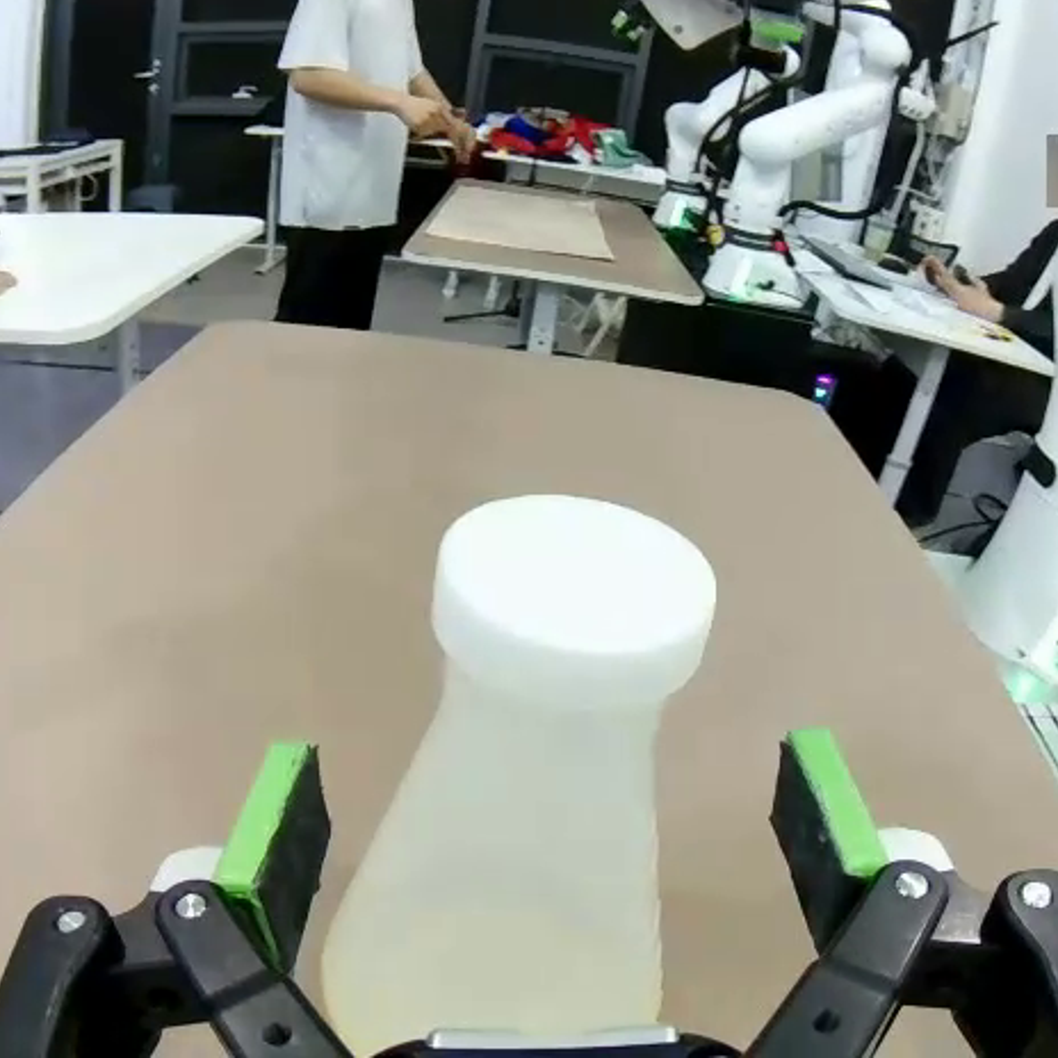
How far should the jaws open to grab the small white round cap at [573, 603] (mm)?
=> 47
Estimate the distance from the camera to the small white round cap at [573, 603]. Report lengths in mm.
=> 135
